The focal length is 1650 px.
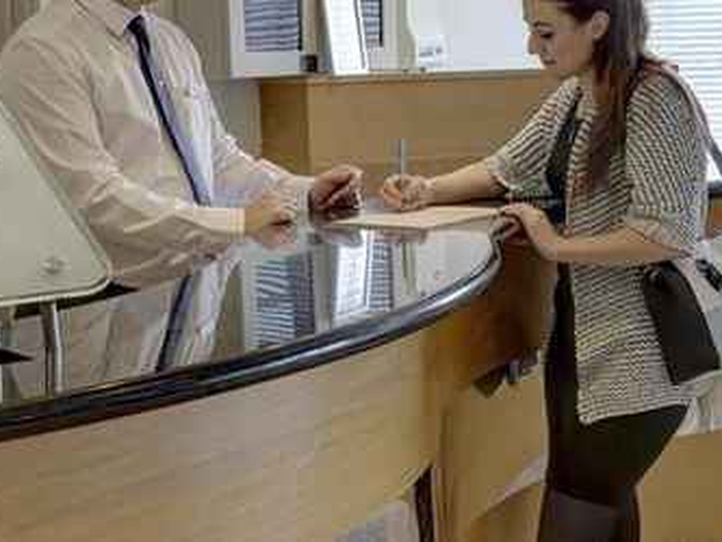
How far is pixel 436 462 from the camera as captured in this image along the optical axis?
2302 mm

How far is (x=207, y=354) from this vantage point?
154 centimetres

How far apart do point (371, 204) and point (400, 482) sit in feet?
3.48

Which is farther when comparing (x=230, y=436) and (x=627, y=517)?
(x=627, y=517)

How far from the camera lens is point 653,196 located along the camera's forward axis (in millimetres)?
2289

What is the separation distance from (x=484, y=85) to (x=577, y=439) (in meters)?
3.37

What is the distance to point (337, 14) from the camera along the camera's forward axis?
5.92 m

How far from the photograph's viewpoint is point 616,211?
94.9 inches

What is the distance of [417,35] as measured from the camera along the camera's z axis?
649 centimetres

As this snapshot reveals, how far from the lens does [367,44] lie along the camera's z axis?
6.25 metres

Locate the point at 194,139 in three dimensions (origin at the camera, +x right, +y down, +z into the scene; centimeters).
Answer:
(-27, -22, 276)

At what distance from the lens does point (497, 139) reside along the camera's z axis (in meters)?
5.78

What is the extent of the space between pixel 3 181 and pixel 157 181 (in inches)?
36.0

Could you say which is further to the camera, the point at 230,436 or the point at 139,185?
the point at 139,185

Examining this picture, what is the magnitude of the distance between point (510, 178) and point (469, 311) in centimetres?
46

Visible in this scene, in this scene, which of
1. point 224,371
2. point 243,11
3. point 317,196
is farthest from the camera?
point 243,11

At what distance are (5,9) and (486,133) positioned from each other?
1693 mm

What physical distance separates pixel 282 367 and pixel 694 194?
0.95 meters

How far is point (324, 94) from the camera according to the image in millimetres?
5613

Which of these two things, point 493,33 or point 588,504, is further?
point 493,33

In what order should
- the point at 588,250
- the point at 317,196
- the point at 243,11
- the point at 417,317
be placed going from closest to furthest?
1. the point at 417,317
2. the point at 588,250
3. the point at 317,196
4. the point at 243,11

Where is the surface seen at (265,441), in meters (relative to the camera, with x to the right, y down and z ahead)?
(-0.09, 0.16, 1.61)

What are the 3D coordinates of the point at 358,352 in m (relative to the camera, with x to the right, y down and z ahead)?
(0.00, 0.08, 1.72)
